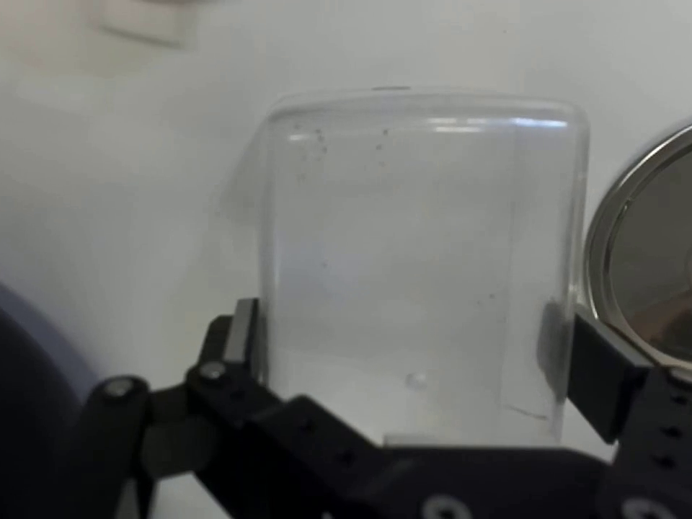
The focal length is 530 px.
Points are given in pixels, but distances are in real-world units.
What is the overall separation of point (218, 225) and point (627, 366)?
0.440 ft

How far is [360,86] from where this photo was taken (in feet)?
0.594

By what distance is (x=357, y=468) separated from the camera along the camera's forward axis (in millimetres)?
83

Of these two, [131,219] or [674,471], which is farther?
[131,219]

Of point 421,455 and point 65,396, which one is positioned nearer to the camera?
point 421,455

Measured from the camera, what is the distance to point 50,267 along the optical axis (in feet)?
0.637

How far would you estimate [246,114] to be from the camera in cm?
18.2

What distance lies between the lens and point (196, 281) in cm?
19.7

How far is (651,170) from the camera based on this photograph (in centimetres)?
19.0

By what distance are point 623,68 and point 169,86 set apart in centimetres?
15.2

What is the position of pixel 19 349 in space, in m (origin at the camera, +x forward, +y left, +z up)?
(0.174, 0.113, -0.031)

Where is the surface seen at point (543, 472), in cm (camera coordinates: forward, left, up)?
(9.4, -3.4, -3.6)

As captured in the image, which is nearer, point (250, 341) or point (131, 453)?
point (131, 453)

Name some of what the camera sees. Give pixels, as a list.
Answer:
- plastic lunch box (401, 215)

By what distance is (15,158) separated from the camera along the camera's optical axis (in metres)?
0.184

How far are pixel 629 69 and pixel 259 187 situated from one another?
0.424 ft

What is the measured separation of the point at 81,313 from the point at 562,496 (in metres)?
0.178

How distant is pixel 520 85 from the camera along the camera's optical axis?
183 millimetres
